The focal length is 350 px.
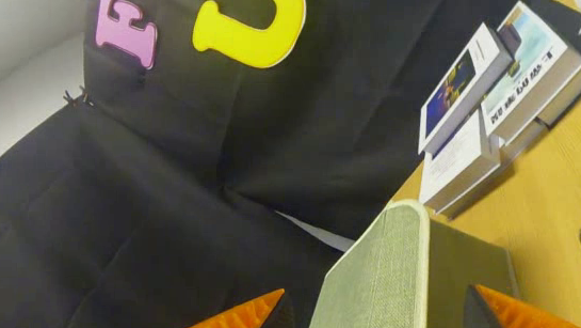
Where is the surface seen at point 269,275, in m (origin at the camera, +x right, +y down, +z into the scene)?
(-0.077, 0.375, 1.000)

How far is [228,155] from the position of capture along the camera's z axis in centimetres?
116.9

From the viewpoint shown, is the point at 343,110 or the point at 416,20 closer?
the point at 416,20

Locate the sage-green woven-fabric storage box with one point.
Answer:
(381,319)

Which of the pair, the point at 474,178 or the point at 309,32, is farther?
the point at 309,32

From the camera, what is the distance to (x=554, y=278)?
0.846 feet

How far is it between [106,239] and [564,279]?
3.500 feet

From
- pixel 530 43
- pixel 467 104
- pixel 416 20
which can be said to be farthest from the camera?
pixel 416 20

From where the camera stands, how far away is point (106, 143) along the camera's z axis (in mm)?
1151

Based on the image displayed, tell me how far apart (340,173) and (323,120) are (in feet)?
0.68

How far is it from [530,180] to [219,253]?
874mm

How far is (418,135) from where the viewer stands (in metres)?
0.87

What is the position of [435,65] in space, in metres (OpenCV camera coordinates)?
(0.330, -0.267, 0.738)

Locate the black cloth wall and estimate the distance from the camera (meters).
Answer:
[114, 239], 0.930 meters

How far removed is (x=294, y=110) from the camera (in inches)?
38.15

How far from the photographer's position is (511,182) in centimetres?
40.5

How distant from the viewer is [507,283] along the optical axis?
0.31m

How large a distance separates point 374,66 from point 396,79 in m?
0.06

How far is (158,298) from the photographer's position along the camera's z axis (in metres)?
0.85
